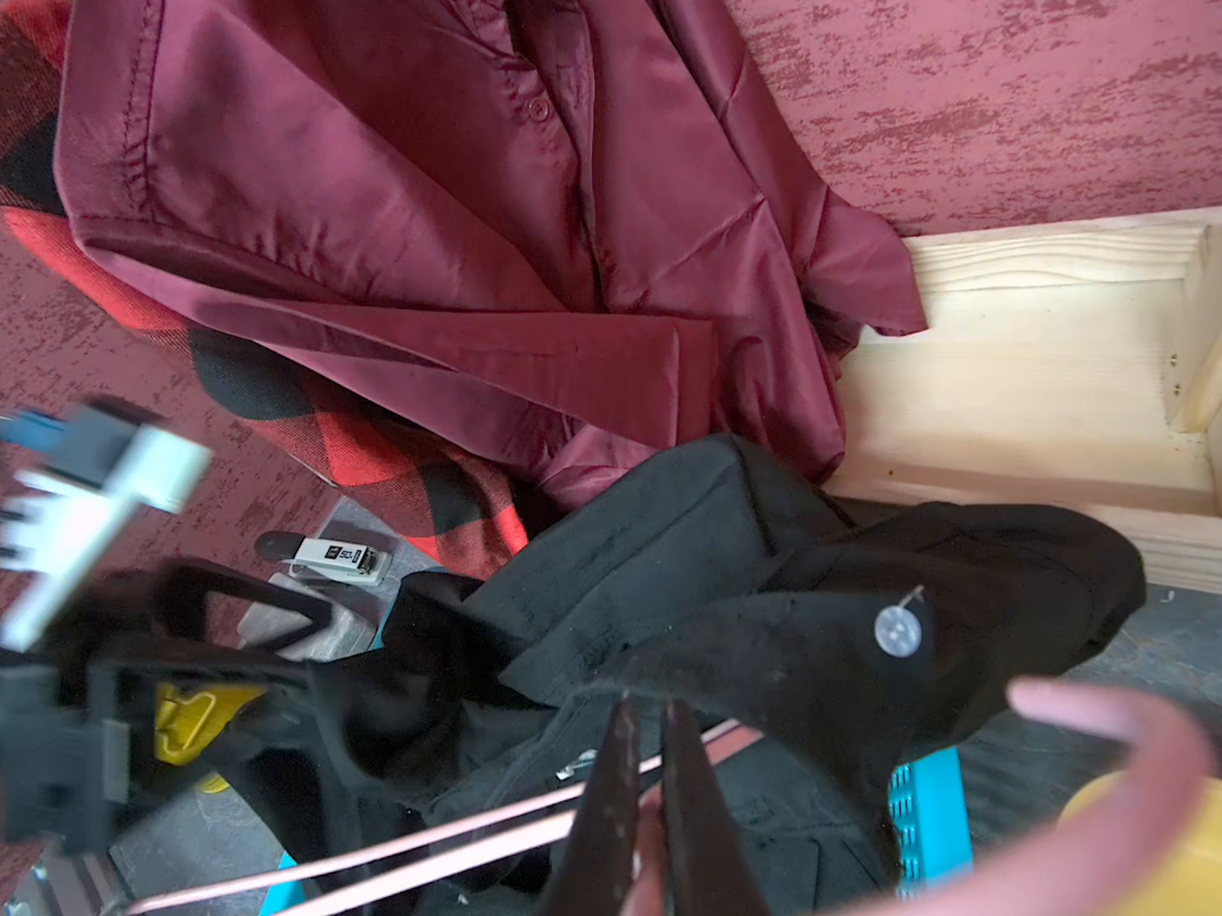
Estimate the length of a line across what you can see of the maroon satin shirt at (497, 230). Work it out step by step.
Actual size ≈ 48.2 cm
Edge pixels: (73, 230), (890, 230)
Size in the image = 890 - 73 = 817 px
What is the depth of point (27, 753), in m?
0.192
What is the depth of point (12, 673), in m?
0.195
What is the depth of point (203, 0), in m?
0.175
